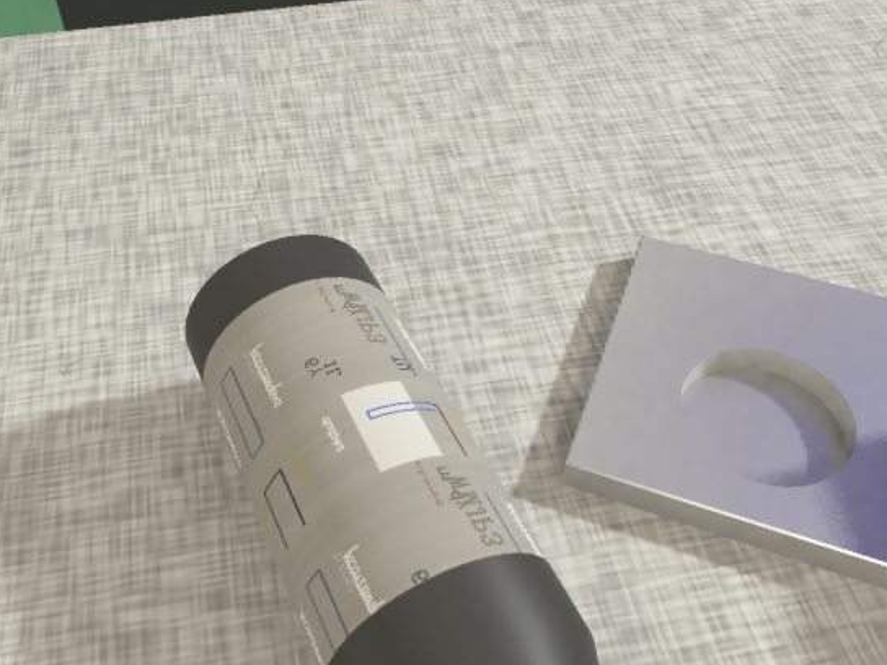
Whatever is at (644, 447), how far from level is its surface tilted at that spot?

0 deg

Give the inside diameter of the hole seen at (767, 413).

0.041 metres

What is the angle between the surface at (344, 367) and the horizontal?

3 deg

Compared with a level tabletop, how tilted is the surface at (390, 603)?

27 deg

